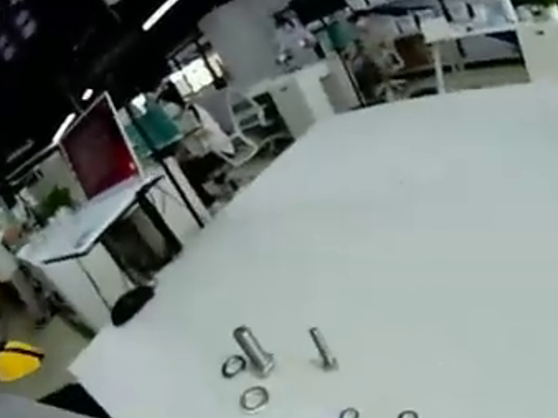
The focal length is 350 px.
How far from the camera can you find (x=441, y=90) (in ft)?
9.142

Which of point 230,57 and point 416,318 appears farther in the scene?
point 230,57

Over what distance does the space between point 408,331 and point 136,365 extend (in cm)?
41.4

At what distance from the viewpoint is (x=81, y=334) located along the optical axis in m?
2.498

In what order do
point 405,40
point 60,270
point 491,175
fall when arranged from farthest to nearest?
point 405,40 → point 60,270 → point 491,175

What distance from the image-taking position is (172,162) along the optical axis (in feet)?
8.257

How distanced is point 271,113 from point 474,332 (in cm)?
379.0

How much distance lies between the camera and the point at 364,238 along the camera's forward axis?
533 millimetres

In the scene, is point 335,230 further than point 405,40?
No

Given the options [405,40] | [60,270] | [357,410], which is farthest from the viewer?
[405,40]

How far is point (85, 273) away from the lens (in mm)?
2078

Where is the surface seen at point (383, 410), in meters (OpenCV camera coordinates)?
(0.105, 0.177, 0.273)

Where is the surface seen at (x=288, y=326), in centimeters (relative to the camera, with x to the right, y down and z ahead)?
(1.4, 14.9, 43.0)

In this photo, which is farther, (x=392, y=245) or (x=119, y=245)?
(x=119, y=245)

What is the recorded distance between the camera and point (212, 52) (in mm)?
5417

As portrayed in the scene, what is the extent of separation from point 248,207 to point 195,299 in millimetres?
328

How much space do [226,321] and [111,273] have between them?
1.990 meters

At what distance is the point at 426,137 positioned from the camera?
30.16 inches

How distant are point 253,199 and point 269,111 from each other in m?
3.168

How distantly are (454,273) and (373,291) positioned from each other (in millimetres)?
107

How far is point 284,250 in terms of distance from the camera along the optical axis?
0.607 m

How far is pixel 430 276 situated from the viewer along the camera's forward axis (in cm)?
40.1

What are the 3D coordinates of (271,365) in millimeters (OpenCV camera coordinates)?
(-5, 181, 378)
